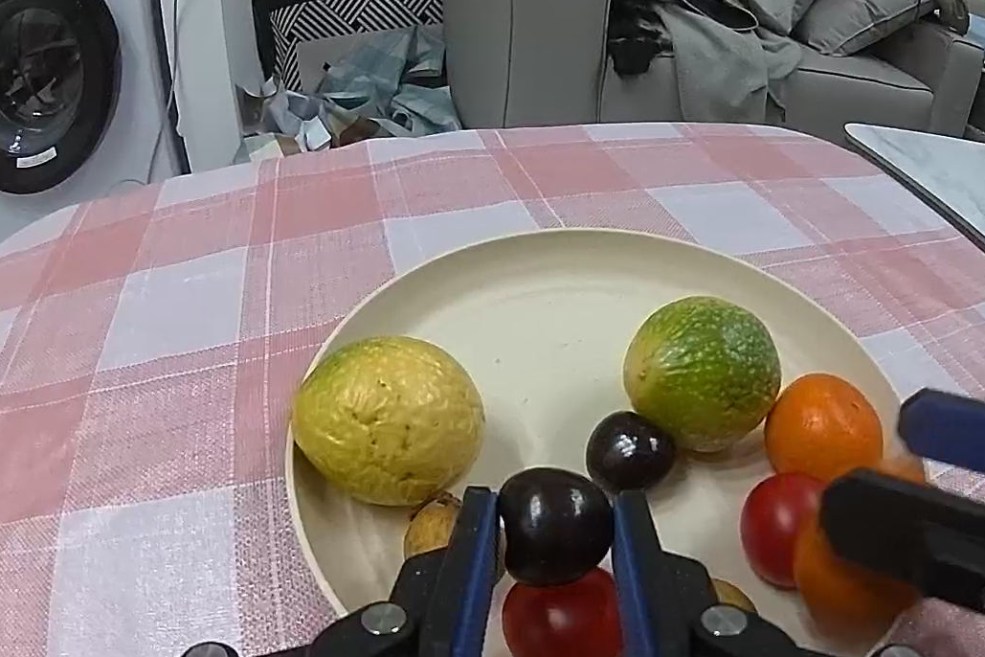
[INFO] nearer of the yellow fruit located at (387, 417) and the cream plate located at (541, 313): the yellow fruit
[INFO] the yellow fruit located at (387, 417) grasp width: 45 mm
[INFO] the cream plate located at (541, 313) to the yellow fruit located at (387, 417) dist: 103 mm
